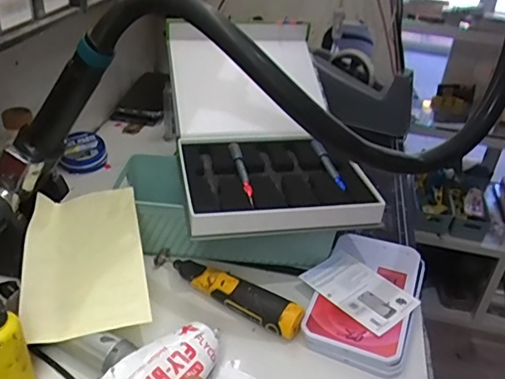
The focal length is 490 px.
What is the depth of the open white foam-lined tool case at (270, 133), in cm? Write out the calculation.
Edges: (186, 199), (383, 199)
Actual size parallel to the image plane ~ 22.2 cm
Size in pixels = 383 - 186 = 197 px
Distance from the camera = focal length * actual size / size in pixels = 490 * 22.2 / 197 = 55.2 cm
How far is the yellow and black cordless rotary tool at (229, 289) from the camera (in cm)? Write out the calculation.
Edges: (158, 252), (300, 326)
Actual size parallel to the image plane ~ 15.7 cm
Size in pixels = sqrt((300 - 158)**2 + (326 - 252)**2) = 160 px
Distance from the camera = focal length * actual size / size in pixels = 490 * 15.7 / 160 = 48.1 cm
